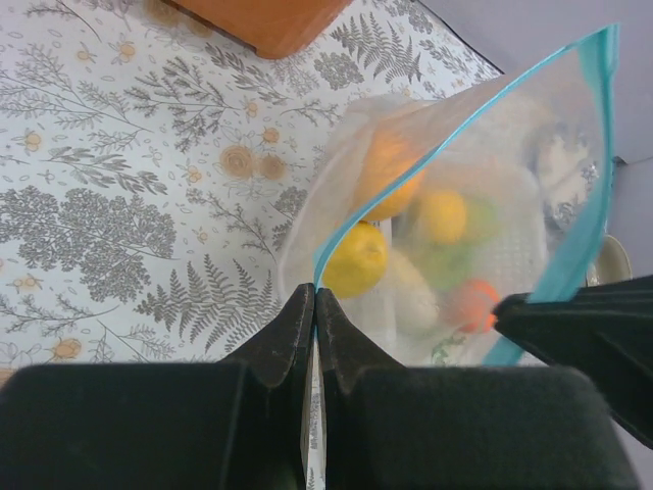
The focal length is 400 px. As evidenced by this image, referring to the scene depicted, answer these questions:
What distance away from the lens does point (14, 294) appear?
1.120 ft

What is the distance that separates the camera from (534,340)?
169mm

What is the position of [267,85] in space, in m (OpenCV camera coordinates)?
(-0.061, -0.195, 0.477)

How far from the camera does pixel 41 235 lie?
1.165 ft

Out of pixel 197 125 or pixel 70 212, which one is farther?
pixel 197 125

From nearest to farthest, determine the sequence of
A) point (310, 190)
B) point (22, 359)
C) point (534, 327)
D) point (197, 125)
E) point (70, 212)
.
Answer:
point (534, 327) < point (22, 359) < point (70, 212) < point (197, 125) < point (310, 190)

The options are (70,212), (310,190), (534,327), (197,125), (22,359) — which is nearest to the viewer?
(534,327)

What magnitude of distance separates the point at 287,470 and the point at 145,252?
37.0cm

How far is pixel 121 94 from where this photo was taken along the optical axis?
0.400 metres

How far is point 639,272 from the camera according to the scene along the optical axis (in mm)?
761

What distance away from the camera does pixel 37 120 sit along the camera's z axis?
0.363 meters

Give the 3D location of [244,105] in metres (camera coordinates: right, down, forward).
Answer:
(-0.085, -0.165, 0.460)

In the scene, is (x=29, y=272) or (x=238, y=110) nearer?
(x=29, y=272)

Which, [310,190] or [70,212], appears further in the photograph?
[310,190]

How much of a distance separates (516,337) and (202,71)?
417mm

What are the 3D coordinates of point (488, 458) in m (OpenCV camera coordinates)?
(0.013, 0.016, 0.029)

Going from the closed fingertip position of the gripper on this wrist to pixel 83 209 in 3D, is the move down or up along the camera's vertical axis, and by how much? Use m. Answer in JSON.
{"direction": "up", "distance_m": 0.055}

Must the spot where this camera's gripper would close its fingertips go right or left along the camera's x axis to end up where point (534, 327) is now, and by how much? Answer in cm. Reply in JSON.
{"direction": "right", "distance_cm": 9.1}

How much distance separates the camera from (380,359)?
0.083 m

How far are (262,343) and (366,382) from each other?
2.35 inches

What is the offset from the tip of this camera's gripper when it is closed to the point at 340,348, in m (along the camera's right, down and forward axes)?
(0.006, 0.004, -0.061)

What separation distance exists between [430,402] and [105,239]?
0.407 meters

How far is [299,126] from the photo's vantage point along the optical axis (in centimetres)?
49.1

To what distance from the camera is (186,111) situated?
1.403ft

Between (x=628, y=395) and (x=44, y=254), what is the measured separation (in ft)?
1.389

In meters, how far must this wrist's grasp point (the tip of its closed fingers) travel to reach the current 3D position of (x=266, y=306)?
0.306

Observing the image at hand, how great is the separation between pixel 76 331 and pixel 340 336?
351 mm
